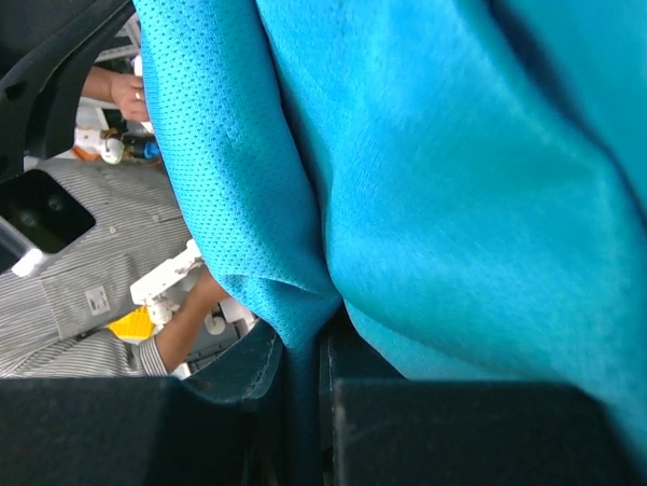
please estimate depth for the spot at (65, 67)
16.2 centimetres

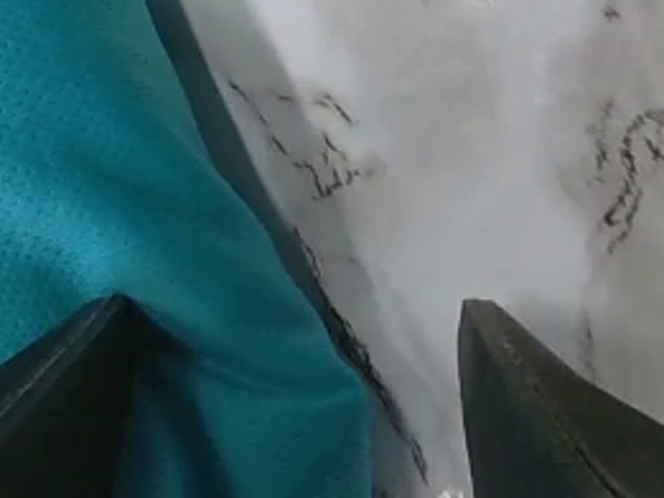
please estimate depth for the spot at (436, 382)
16.6 centimetres

